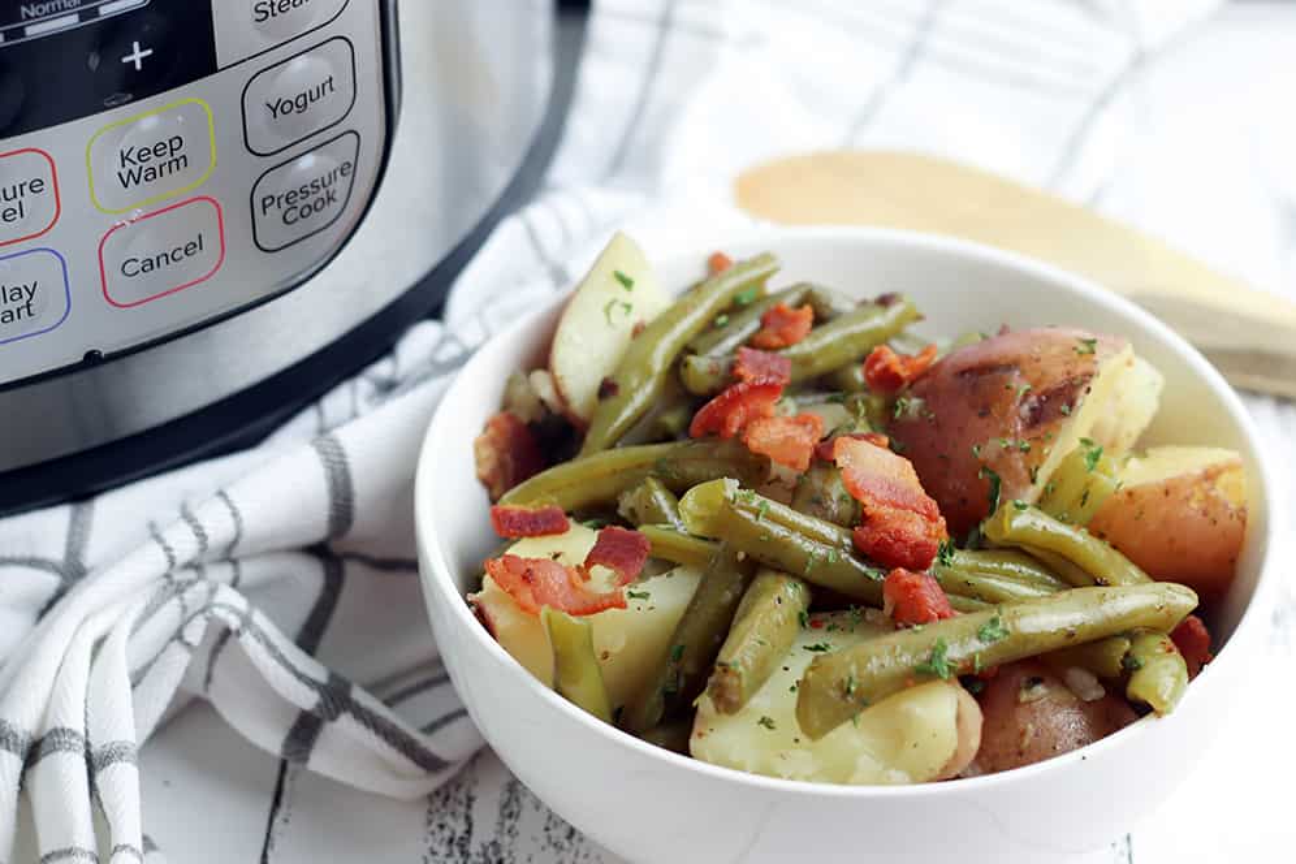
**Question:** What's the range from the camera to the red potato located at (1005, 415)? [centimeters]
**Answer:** 44.4

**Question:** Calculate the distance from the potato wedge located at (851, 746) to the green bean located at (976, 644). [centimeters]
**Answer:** 2.8

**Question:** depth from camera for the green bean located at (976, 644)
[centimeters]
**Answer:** 40.8

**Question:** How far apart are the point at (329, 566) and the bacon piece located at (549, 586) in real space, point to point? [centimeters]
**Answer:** 9.9

